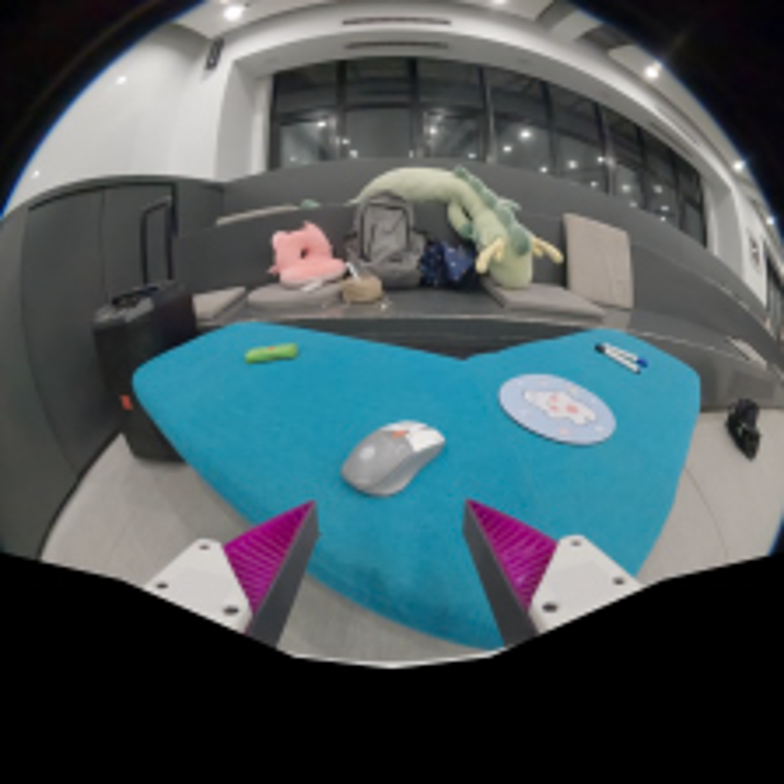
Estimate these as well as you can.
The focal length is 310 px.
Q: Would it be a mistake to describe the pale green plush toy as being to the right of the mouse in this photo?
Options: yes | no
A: no
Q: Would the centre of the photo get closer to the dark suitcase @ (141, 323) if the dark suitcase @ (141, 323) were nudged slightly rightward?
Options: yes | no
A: yes
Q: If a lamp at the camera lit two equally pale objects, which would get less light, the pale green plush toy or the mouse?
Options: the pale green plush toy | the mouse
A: the pale green plush toy
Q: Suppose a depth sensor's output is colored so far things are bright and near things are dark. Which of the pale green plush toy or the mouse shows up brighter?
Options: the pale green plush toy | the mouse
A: the pale green plush toy
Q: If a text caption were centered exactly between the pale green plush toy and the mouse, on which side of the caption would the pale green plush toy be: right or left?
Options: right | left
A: right
